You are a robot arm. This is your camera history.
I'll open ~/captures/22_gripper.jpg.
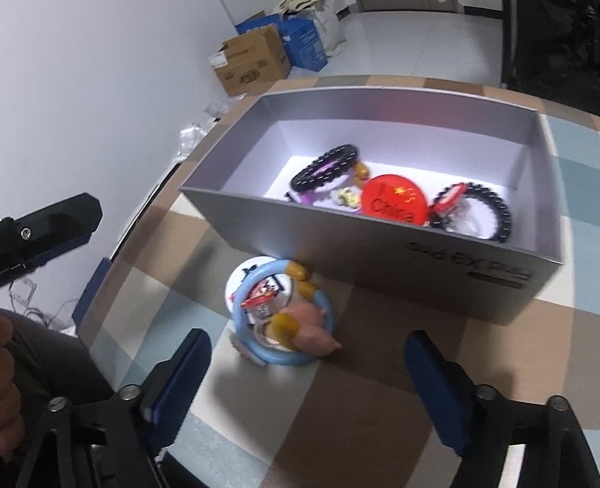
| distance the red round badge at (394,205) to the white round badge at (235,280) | 0.106 m. |
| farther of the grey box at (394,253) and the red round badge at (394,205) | The red round badge. |
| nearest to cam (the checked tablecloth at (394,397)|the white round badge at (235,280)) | The checked tablecloth. |
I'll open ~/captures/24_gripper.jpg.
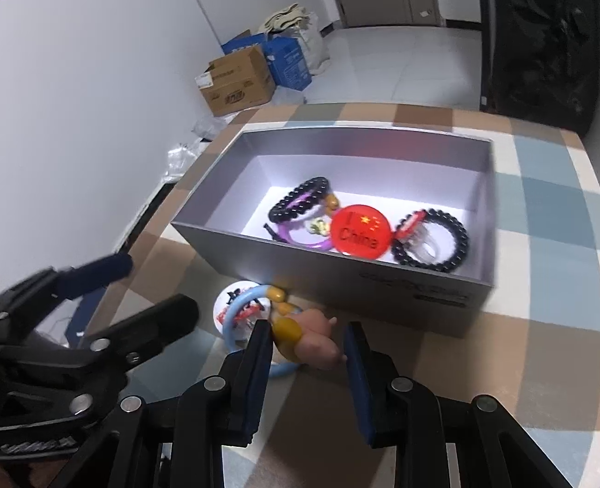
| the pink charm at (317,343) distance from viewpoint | 0.102 m. |
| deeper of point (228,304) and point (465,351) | Point (228,304). |
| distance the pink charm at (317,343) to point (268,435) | 0.081 m. |
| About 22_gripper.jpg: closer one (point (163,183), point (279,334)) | Point (279,334). |
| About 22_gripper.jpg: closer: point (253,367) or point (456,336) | Point (456,336). |
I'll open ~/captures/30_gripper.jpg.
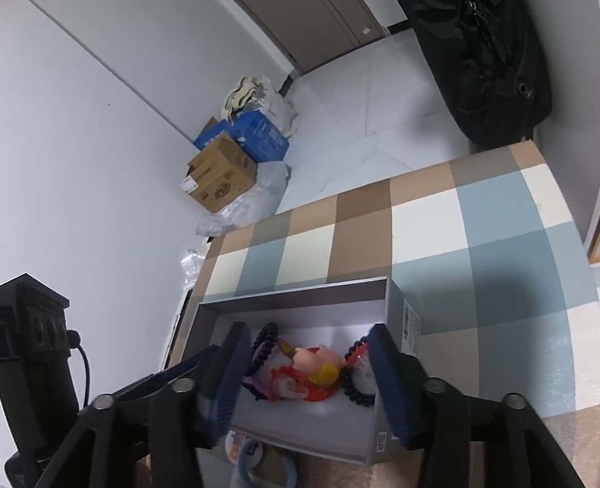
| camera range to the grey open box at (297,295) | 0.185 m. |
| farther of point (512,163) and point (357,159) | Point (357,159). |
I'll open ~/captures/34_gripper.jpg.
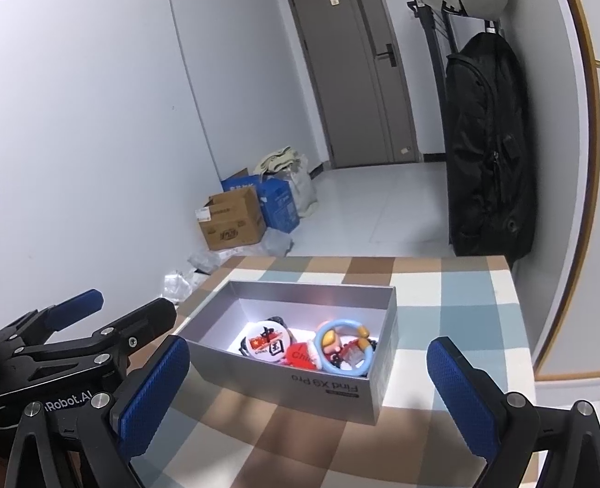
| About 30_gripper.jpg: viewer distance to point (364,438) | 0.150 m. |
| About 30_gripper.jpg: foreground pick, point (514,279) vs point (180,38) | Point (514,279). |
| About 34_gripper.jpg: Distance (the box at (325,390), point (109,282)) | 1.051 m. |
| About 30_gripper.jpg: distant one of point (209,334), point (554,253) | Point (209,334). |
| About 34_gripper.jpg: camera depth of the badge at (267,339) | 0.256 m. |
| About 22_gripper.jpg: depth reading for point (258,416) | 0.127 m. |
